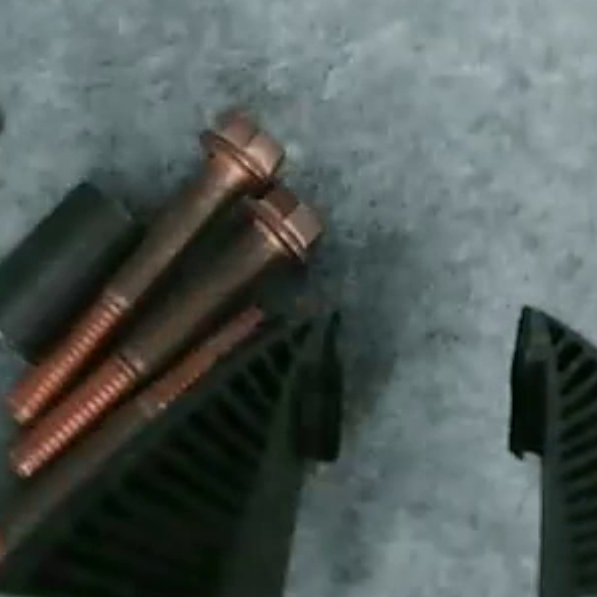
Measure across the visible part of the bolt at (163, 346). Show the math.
Physical span ≈ 6.3 cm
Opposite edges: (66, 447), (302, 204)
Span in the image = √((302 - 66)² + (447 - 204)²) = 339 px
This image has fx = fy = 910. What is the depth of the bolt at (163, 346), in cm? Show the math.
Distance = focal length × physical span / span in the image = 910 × 6.3 / 339 = 16.9 cm
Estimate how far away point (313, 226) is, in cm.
18.5
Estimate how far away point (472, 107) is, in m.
0.21
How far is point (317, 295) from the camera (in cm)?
18.7
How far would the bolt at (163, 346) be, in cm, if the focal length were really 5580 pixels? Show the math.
Distance = focal length × physical span / span in the image = 5580 × 6.3 / 339 = 103.7 cm
